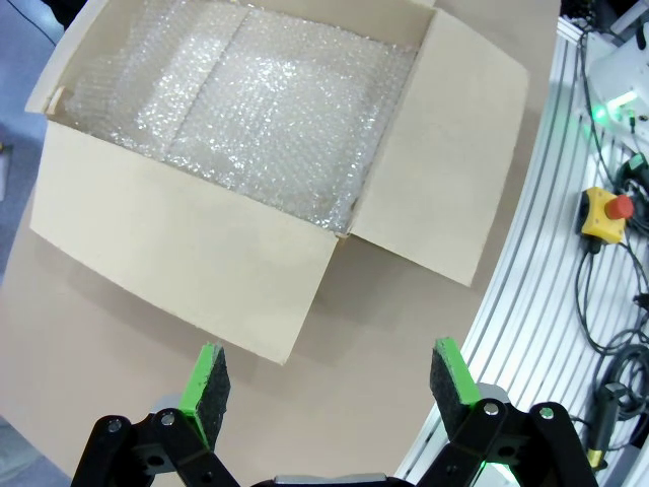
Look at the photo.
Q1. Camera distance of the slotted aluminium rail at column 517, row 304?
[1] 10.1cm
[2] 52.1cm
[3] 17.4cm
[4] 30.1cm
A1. 2

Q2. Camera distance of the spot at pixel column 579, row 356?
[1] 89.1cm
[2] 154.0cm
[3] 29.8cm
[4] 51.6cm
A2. 4

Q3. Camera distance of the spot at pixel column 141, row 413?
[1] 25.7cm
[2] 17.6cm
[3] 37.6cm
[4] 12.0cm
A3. 3

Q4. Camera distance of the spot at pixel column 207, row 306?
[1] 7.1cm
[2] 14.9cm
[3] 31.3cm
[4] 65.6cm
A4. 3

